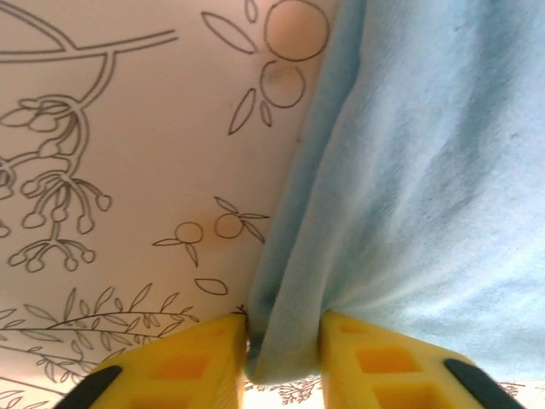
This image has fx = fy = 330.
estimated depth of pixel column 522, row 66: 0.075 m.
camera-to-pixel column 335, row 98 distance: 0.069 m.
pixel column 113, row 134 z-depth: 0.063 m.
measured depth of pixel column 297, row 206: 0.078 m.
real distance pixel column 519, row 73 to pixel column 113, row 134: 0.090 m.
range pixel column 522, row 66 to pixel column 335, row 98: 0.045 m.
